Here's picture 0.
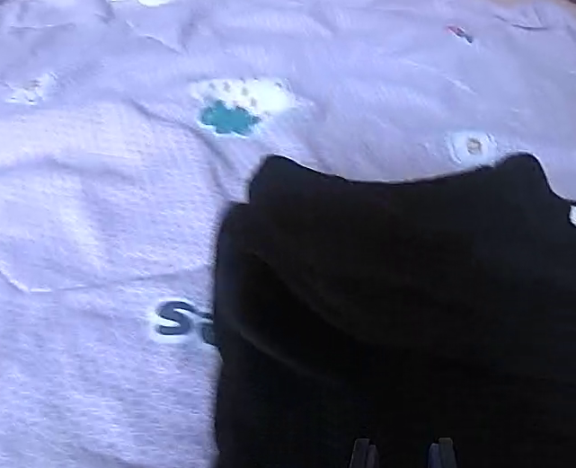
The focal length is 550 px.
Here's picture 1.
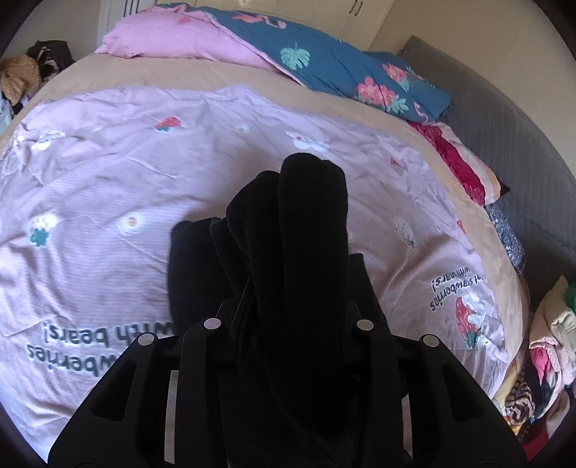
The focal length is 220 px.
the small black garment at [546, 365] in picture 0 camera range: 19.4 cm.
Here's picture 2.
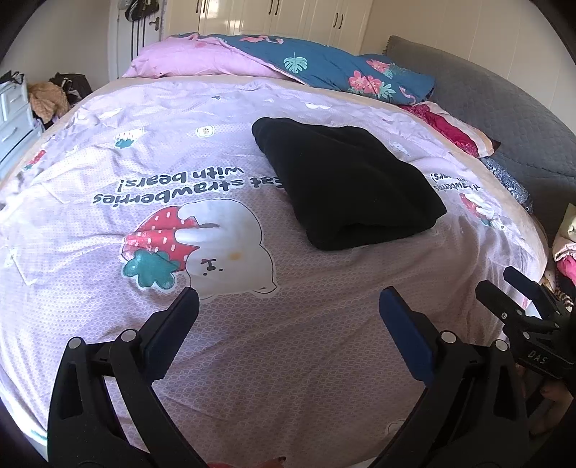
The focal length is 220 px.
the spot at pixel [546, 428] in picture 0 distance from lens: 17.5 cm.
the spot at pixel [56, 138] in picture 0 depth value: 28.2 cm.
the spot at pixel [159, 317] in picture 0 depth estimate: 21.5 cm.
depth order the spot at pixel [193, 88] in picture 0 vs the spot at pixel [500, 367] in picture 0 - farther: The spot at pixel [193, 88] in picture 0.
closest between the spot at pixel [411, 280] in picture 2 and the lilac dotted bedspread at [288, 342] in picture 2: The lilac dotted bedspread at [288, 342] in picture 2.
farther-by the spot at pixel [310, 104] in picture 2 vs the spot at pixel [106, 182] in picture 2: 33.6 cm.
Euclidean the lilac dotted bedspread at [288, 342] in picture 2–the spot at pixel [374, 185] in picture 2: 17.6 cm.
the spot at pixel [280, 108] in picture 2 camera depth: 50.7 cm.
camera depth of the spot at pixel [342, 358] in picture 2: 14.6 cm.
